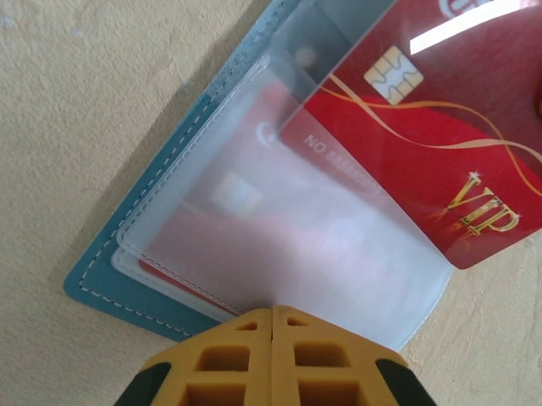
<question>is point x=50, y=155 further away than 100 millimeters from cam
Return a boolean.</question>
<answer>False</answer>
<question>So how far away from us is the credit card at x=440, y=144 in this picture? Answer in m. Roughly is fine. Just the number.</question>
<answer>0.08</answer>
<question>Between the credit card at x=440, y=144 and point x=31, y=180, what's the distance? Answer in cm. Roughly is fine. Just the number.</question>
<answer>10</answer>
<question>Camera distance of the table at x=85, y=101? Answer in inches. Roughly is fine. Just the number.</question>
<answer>3</answer>
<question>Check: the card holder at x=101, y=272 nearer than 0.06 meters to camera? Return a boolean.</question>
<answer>False</answer>
